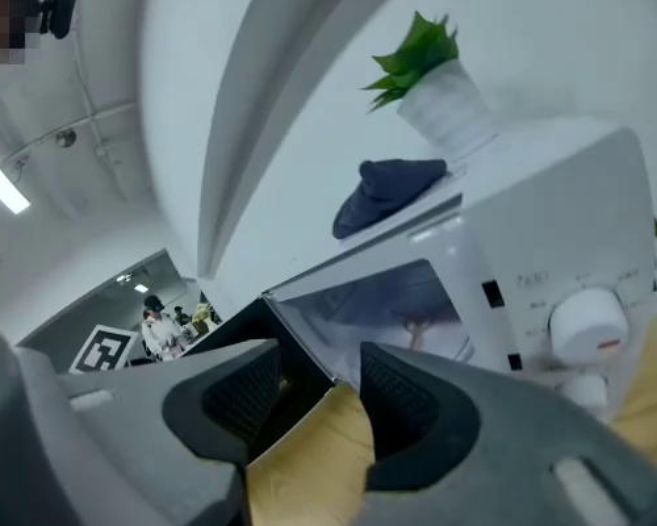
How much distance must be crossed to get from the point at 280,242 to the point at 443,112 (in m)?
0.78

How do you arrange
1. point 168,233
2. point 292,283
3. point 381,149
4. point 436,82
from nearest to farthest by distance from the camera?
point 436,82, point 292,283, point 381,149, point 168,233

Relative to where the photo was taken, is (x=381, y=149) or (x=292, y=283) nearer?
(x=292, y=283)

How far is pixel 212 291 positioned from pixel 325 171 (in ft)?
8.64

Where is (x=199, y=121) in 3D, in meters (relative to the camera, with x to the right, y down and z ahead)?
(-0.445, -0.481, 0.513)

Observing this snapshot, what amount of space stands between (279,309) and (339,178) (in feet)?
1.21

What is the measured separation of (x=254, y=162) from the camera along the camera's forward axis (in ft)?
2.27

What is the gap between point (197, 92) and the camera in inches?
17.20

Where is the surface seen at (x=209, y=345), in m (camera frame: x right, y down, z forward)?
(-0.203, 0.145, 0.303)

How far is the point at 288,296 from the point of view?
1.057 ft

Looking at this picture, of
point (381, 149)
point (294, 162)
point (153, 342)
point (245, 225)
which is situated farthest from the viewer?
point (153, 342)

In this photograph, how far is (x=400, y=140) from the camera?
363 millimetres

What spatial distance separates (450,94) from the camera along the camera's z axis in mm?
158

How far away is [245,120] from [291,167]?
0.24 meters

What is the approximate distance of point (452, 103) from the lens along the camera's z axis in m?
0.16

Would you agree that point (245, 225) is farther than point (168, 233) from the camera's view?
No

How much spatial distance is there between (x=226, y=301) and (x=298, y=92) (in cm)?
268.1

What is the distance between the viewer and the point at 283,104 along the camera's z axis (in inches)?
18.68

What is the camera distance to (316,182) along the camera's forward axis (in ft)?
1.85

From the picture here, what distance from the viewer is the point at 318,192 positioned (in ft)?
1.91

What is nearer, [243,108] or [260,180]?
[243,108]

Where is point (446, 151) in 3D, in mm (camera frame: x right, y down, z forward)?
(160, -147, 224)

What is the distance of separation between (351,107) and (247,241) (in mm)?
910
